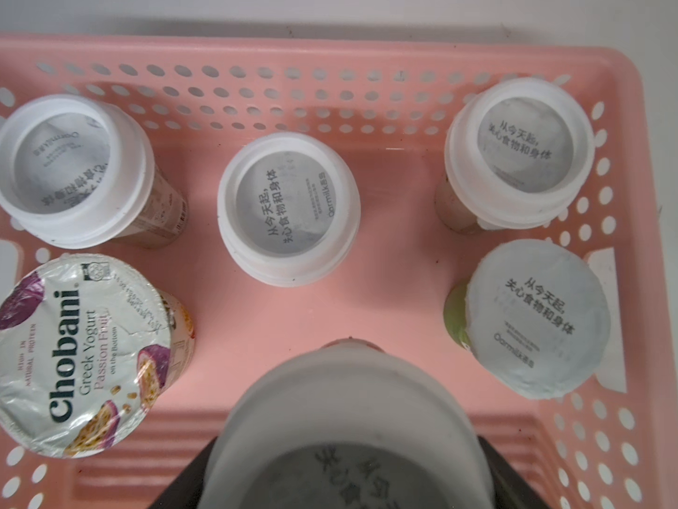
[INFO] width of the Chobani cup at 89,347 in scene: 3.5 inches
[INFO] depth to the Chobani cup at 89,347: 6.4 inches
